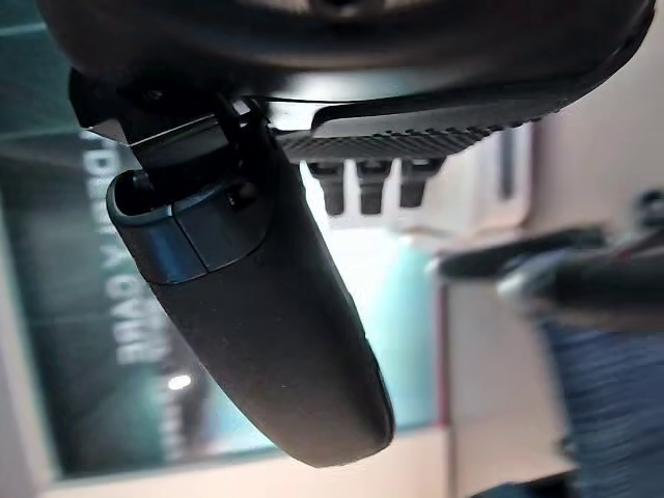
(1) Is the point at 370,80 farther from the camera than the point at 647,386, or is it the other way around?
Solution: The point at 647,386
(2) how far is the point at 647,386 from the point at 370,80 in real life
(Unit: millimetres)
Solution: About 244 millimeters
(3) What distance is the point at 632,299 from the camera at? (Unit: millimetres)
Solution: About 149 millimeters
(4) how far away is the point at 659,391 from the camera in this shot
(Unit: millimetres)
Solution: About 178 millimeters
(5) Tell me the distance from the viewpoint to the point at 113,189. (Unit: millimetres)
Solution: About 63 millimeters
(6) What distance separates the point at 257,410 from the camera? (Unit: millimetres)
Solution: About 80 millimeters
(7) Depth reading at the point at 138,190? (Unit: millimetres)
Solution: About 63 millimeters
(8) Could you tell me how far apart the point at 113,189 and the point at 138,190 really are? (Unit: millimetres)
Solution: About 5 millimeters
